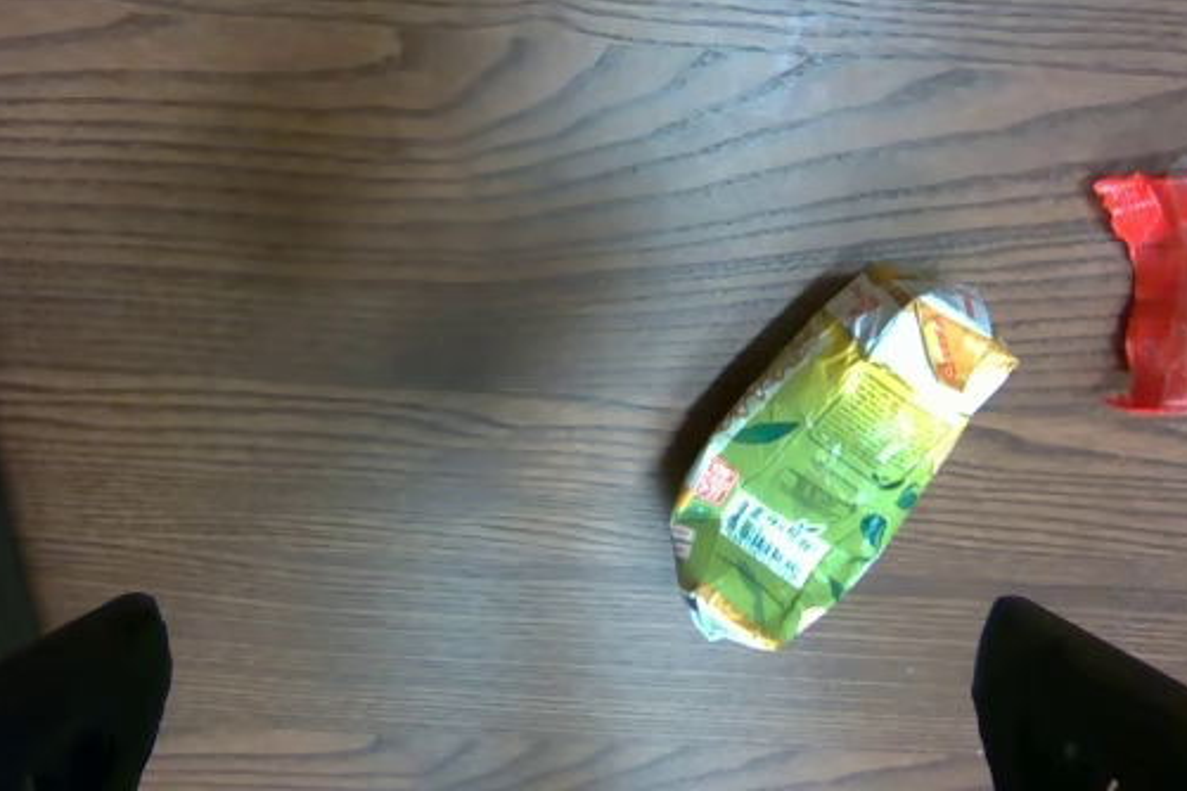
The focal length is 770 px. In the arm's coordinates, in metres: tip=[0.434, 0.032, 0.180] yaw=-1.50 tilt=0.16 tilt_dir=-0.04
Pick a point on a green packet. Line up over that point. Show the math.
Green packet: pixel (828, 448)
Going straight down, the gripper lands at: (549, 305)
Error right in the picture ≈ 0.090 m
Error up in the picture ≈ -0.035 m
Picture right, in the arm's axes = (cos(yaw), sin(yaw)) = (cos(-1.50), sin(-1.50)) = (0.071, -0.997)
Picture up, in the arm's axes = (-sin(yaw), cos(yaw)) = (0.997, 0.071)
Move = error right × picture right + error up × picture up = 0.090 × (0.071, -0.997) + (-0.035) × (0.997, 0.071) = (-0.029, -0.092) m
Target = tip + move = (0.434, 0.032) + (-0.029, -0.092) = (0.405, -0.060) m
Length of the move = √((-0.029)² + (-0.092)²) = 0.096 m
Already lined up (within 0.02 m)? 0.096 ≥ 0.02, so no
